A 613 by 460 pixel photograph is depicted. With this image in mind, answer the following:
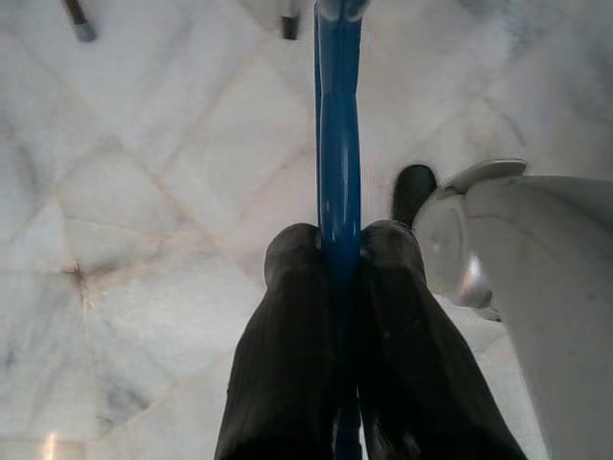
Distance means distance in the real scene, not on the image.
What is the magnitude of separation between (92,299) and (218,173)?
0.318 metres

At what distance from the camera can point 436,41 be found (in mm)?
537

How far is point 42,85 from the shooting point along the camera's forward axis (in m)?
0.603

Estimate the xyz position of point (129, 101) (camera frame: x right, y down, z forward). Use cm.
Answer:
(-27.7, -20.0, 59.4)

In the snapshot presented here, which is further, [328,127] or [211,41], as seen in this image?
[211,41]

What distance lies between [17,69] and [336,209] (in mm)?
738

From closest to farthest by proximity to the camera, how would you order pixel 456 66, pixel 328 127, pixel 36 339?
1. pixel 328 127
2. pixel 456 66
3. pixel 36 339

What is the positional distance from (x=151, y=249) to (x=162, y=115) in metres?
0.217

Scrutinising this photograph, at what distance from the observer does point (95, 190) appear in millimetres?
622

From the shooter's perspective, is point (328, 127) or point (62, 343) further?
point (62, 343)

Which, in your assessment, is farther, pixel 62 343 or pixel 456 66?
pixel 62 343

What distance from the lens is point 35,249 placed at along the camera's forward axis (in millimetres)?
645

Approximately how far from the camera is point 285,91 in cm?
56.6

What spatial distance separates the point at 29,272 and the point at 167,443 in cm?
38.2

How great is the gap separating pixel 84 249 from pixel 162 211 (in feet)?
0.516

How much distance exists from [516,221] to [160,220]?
21.63 inches

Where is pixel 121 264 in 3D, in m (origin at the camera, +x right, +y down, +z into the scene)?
(-0.317, 0.057, 0.650)

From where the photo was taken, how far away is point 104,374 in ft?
2.253

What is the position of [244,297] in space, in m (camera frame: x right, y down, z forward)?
(-0.106, 0.108, 0.627)

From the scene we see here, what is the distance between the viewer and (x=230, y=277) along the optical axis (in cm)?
62.5

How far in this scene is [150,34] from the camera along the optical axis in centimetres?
57.5

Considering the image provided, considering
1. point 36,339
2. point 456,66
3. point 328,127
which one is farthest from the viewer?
point 36,339

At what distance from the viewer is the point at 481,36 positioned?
531mm
